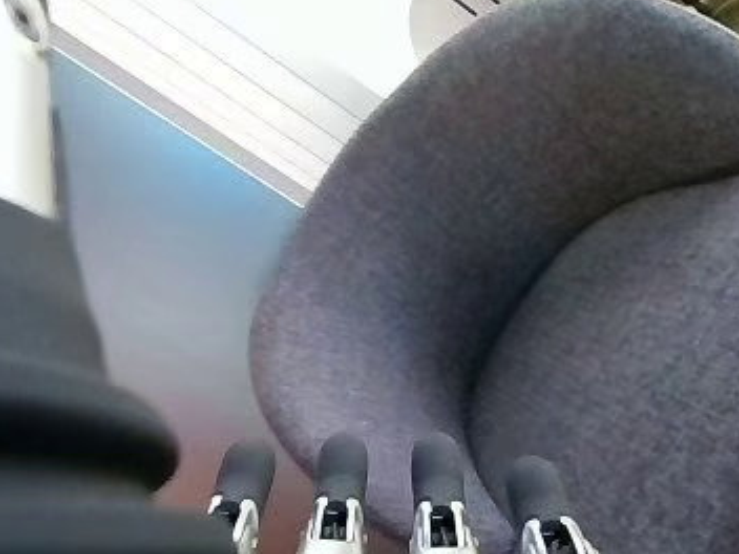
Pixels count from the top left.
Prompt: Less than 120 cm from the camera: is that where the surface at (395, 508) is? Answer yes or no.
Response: Yes

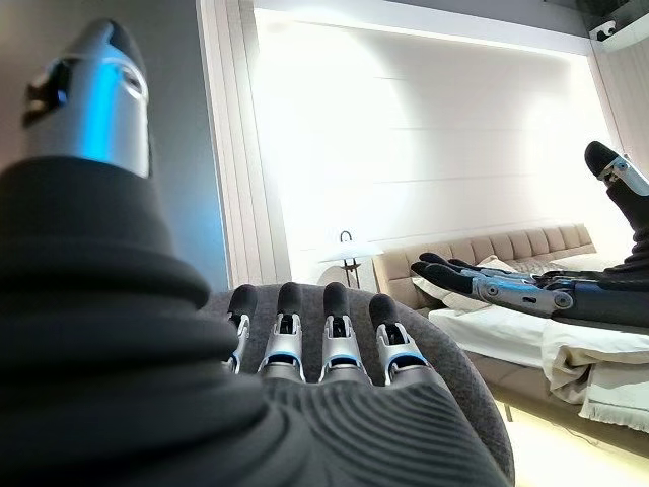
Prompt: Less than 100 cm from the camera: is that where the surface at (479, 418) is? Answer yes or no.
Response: Yes

